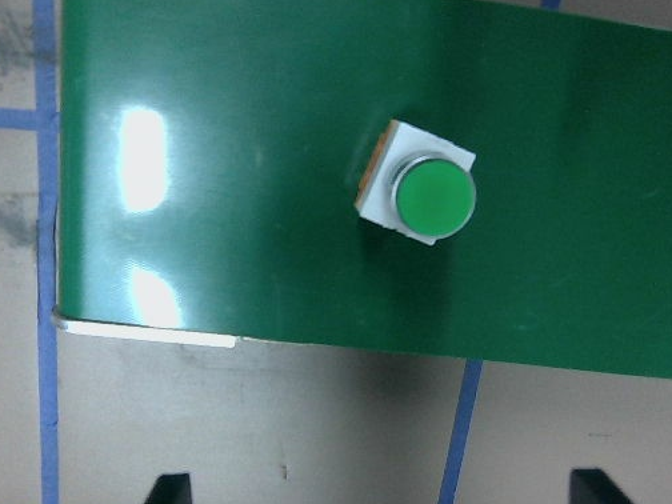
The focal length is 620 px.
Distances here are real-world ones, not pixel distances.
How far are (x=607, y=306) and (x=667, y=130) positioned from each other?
7.9 centimetres

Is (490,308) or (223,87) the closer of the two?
(223,87)

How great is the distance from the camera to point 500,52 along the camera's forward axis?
0.797ft

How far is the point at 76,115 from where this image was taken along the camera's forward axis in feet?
0.792

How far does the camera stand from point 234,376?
352 millimetres

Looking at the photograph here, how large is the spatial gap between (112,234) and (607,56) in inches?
8.35

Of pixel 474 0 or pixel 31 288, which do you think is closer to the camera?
pixel 474 0

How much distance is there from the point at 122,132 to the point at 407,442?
0.242 meters

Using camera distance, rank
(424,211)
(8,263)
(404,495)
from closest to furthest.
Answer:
(424,211)
(8,263)
(404,495)

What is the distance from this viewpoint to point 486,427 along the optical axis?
37.2 cm

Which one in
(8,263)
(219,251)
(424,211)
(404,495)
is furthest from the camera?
(404,495)

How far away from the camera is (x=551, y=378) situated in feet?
1.196

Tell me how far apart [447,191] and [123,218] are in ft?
0.430

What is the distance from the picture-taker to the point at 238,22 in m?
0.234

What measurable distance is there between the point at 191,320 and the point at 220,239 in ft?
0.127

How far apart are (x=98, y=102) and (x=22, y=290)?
0.467ft

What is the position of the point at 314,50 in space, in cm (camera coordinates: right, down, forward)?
(-0.9, -7.8, 23.9)

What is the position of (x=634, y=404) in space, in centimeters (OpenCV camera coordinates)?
(18.0, 9.2, 37.3)

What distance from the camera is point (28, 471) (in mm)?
362

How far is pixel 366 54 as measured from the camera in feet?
0.789

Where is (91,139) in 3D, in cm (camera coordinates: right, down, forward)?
(-9.7, -4.5, 24.4)

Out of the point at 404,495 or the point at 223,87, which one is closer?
the point at 223,87

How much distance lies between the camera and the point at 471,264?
0.267 meters
